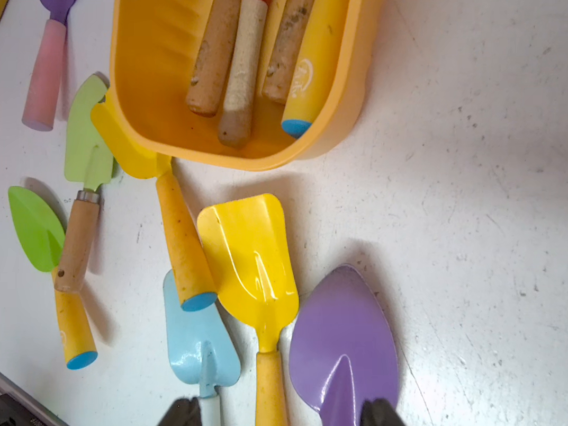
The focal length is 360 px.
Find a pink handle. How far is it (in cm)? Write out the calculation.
Location: (45, 82)
Endpoints: (36, 129), (58, 22)
Span in pixels = √((58 − 36)² + (129 − 22)²) = 109 px
Physical span ≈ 10.4 cm
Depth = focal length × physical span ÷ span in pixels = 360 × 10.4 ÷ 109 = 34.3 cm
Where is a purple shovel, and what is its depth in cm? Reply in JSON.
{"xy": [344, 371], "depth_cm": 22.4}
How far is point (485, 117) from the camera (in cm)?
18.8
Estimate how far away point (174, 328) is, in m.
0.287
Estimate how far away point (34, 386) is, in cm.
41.7
